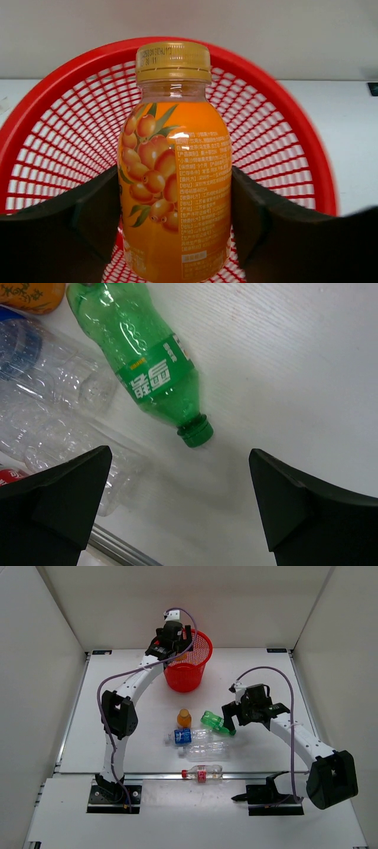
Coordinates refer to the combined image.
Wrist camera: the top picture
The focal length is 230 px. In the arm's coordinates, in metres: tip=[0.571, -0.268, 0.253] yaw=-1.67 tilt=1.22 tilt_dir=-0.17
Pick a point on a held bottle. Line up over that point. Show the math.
Held bottle: pixel (177, 136)
Where the gripper would land: (176, 169)
Offset right in the image ≈ -0.008 m
Offset up in the image ≈ 0.002 m
Image right, in the arm's axes = (cos(yaw), sin(yaw)) = (cos(-1.67), sin(-1.67)) = (-0.099, -0.995)
Image up, in the arm's axes = (-sin(yaw), cos(yaw)) = (0.995, -0.099)
Move = offset right × image right + offset up × image up = -0.008 × (-0.099, -0.995) + 0.002 × (0.995, -0.099) = (0.003, 0.008) m
New position = tip + move = (0.571, -0.268) + (0.003, 0.008) = (0.574, -0.260) m
Length of the move = √(0.003² + 0.008²) = 0.009 m
Lined up before the move (within 0.02 m)? 0.009 < 0.02, so yes
